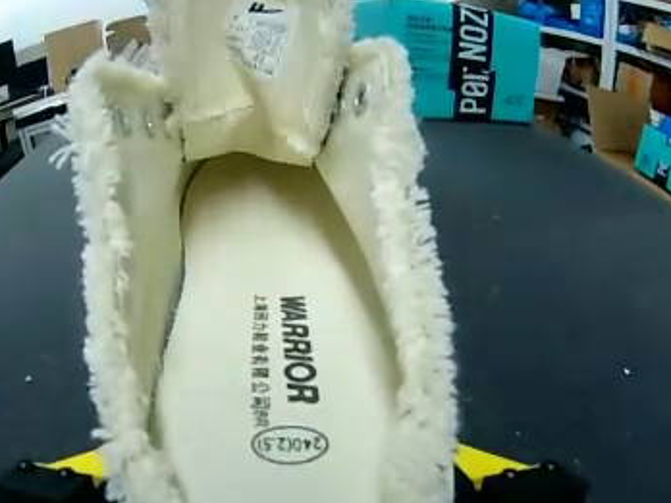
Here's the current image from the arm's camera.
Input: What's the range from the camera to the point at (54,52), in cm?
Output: Roughly 125 cm from the viewpoint.
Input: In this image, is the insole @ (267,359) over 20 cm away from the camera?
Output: no
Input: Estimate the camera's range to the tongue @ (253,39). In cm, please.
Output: It's about 13 cm away.
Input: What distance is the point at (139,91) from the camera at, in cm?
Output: I'd say 11 cm.
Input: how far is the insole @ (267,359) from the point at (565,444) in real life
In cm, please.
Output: 10 cm
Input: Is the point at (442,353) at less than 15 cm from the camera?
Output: yes
